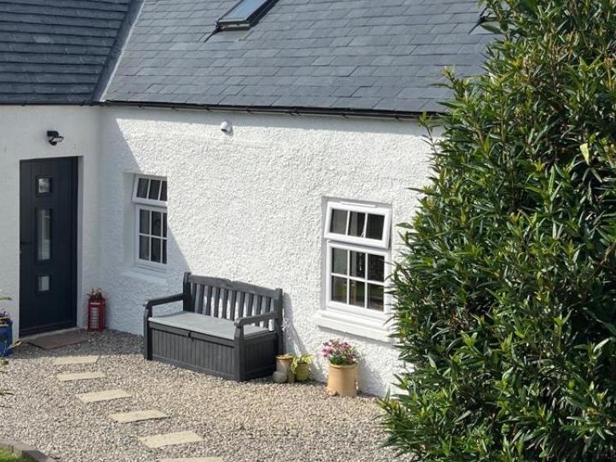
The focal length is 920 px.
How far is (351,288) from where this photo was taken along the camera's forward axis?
12.3 meters

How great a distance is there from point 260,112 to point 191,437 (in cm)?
473

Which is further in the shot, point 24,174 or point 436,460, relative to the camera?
point 24,174

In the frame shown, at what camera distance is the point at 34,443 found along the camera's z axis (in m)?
9.94

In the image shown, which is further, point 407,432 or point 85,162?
point 85,162

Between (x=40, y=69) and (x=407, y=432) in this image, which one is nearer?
(x=407, y=432)

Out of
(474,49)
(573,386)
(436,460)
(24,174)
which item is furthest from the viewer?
(24,174)

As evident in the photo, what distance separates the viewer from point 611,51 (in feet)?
15.2

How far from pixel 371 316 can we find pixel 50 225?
5816 millimetres

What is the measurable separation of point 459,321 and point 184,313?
9351 millimetres

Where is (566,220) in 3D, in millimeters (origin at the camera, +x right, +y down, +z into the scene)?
(1169, -54, 4269)

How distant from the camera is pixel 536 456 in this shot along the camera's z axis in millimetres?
4545

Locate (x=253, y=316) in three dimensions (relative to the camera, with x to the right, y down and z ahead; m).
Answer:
(-0.75, 1.16, 12.71)

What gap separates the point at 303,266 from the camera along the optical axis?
12.6 meters

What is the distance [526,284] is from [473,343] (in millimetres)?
529

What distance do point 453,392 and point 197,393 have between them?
7.54 m

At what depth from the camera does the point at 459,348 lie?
15.9ft

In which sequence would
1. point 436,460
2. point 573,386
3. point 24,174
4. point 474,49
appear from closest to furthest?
point 573,386 < point 436,460 < point 474,49 < point 24,174

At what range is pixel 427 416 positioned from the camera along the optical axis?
493cm

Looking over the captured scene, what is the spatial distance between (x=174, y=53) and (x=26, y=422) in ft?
22.6

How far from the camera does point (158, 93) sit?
14.3 meters

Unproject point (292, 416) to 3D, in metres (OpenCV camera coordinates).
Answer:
(-0.19, 2.17, 11.08)

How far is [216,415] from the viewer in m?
11.0
